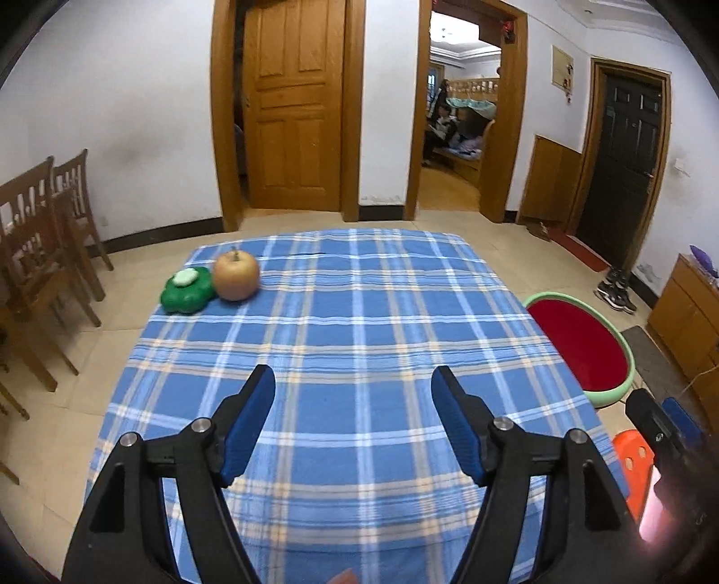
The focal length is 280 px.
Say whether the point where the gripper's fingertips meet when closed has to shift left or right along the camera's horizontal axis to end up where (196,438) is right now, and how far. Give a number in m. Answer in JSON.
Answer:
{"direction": "left", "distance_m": 0.047}

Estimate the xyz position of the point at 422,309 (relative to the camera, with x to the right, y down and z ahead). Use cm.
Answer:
(8.7, 1.5, 35.5)

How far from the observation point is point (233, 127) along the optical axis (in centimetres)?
154.6

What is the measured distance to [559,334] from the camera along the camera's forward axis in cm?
44.1

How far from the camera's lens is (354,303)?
1.176 ft

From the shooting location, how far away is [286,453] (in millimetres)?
199

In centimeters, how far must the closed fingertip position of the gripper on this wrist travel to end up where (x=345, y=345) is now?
17.1

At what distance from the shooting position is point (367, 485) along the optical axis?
0.589ft

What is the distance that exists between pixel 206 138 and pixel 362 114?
1.035m

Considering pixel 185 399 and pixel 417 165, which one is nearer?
pixel 185 399

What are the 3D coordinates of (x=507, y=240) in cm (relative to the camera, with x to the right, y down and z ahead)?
(119.3, -45.2, 191.3)

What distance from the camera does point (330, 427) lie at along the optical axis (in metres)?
0.221

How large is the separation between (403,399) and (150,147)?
6.895ft

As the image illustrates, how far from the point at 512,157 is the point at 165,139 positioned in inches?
104.11

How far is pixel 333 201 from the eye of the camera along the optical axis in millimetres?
2058

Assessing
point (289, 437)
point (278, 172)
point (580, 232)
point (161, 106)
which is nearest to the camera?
point (289, 437)

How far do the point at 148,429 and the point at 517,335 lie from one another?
441 mm

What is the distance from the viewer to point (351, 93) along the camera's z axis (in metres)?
1.417

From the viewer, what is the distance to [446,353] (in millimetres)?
294

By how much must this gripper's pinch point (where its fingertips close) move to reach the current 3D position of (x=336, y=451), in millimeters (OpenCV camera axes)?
(-16, 93, 73)

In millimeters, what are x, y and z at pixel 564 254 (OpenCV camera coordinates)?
(1757, -367, 1830)

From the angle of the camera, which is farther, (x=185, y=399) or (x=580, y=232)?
(x=580, y=232)

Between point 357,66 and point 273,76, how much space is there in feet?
2.206

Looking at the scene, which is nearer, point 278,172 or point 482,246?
point 482,246

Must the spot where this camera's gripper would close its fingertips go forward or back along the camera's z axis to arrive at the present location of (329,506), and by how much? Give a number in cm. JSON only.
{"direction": "forward", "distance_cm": 3.3}

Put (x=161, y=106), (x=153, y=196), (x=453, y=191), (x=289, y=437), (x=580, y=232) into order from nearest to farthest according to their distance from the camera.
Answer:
(x=289, y=437)
(x=161, y=106)
(x=153, y=196)
(x=580, y=232)
(x=453, y=191)

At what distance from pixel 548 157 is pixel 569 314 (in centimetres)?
229.3
